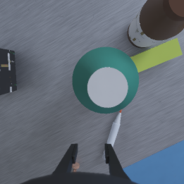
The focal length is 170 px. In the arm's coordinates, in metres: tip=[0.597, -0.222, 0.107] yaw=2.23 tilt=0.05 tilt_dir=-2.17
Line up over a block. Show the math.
Block: at (157, 55)
Where the gripper would land: (95, 104)
Error right in the image ≈ 0.098 m
Error up in the image ≈ 0.084 m
Image right, in the arm's axes = (cos(yaw), sin(yaw)) = (cos(2.23), sin(2.23)) = (-0.612, 0.790)
Image up, in the arm's axes = (-sin(yaw), cos(yaw)) = (-0.790, -0.612)
Move = error right × image right + error up × image up = 0.098 × (-0.612, 0.790) + 0.084 × (-0.790, -0.612) = (-0.126, 0.026) m
Goal = tip + move = (0.597, -0.222) + (-0.126, 0.026) = (0.471, -0.196) m
Length of the move = √((-0.126)² + 0.026²) = 0.129 m
Lined up before moving (within 0.02 m)? 0.129 ≥ 0.02, so no
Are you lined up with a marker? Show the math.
Marker: at (113, 131)
Where the gripper would land: (95, 104)
Error right in the image ≈ 0.031 m
Error up in the image ≈ -0.046 m
Image right, in the arm's axes = (cos(yaw), sin(yaw)) = (cos(2.23), sin(2.23)) = (-0.612, 0.790)
Image up, in the arm's axes = (-sin(yaw), cos(yaw)) = (-0.790, -0.612)
Move = error right × image right + error up × image up = 0.031 × (-0.612, 0.790) + (-0.046) × (-0.790, -0.612) = (0.017, 0.053) m
Goal = tip + move = (0.597, -0.222) + (0.017, 0.053) = (0.614, -0.169) m
Length of the move = √(0.017² + 0.053²) = 0.056 m
Lined up (within 0.02 m)? 0.056 ≥ 0.02, so no
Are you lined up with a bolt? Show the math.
Bolt: at (75, 166)
Where the gripper would land: (95, 104)
Error right in the image ≈ -0.038 m
Error up in the image ≈ -0.115 m
Image right, in the arm's axes = (cos(yaw), sin(yaw)) = (cos(2.23), sin(2.23)) = (-0.612, 0.790)
Image up, in the arm's axes = (-sin(yaw), cos(yaw)) = (-0.790, -0.612)
Move = error right × image right + error up × image up = -0.038 × (-0.612, 0.790) + (-0.115) × (-0.790, -0.612) = (0.114, 0.040) m
Goal = tip + move = (0.597, -0.222) + (0.114, 0.040) = (0.711, -0.182) m
Length of the move = √(0.114² + 0.040²) = 0.121 m
Lined up (within 0.02 m)? 0.121 ≥ 0.02, so no
